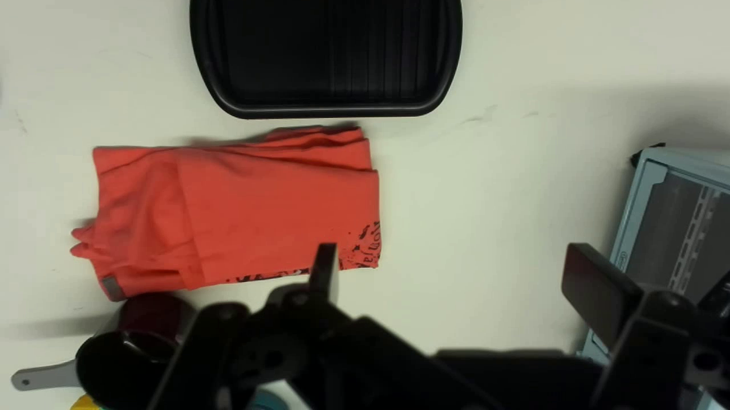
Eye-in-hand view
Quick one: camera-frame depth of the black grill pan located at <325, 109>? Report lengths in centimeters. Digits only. 42.8
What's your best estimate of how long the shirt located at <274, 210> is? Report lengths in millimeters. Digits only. 331
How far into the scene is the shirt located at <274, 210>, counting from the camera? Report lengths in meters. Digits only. 0.461
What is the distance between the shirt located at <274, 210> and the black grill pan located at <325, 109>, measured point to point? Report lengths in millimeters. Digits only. 125
